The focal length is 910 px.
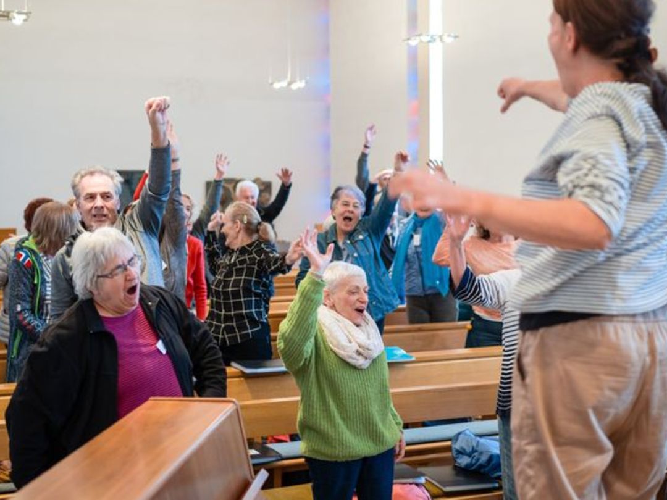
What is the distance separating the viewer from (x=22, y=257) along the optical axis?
4096 millimetres

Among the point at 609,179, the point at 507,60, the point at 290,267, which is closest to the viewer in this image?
the point at 609,179

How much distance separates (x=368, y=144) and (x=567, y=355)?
6.43m

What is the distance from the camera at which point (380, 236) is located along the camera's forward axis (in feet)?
18.5

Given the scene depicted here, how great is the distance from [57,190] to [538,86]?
12.7 meters

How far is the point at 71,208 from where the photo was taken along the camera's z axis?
4.23 m

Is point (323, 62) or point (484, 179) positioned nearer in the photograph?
point (484, 179)

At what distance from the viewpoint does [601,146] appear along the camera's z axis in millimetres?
1476

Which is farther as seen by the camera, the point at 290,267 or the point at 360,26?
the point at 360,26

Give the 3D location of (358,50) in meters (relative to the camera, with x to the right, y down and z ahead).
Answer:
(0.38, -3.04, 14.01)

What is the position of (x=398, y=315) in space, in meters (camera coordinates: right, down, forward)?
(0.56, 0.56, 7.87)

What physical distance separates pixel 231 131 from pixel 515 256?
13.3 m

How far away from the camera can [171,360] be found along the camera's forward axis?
2828 mm

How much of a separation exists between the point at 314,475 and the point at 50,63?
11597mm

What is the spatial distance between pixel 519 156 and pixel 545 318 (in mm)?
8598

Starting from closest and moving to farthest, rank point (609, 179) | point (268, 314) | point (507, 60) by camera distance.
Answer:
point (609, 179) → point (268, 314) → point (507, 60)

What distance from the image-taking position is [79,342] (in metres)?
2.66

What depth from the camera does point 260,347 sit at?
5119mm

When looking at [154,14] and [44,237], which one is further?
[154,14]

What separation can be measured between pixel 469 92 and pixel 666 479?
7.16 m

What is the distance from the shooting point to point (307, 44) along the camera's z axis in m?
15.1

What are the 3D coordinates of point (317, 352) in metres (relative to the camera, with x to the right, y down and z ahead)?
(-0.06, 0.38, 3.41)

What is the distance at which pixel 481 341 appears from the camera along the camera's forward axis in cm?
527
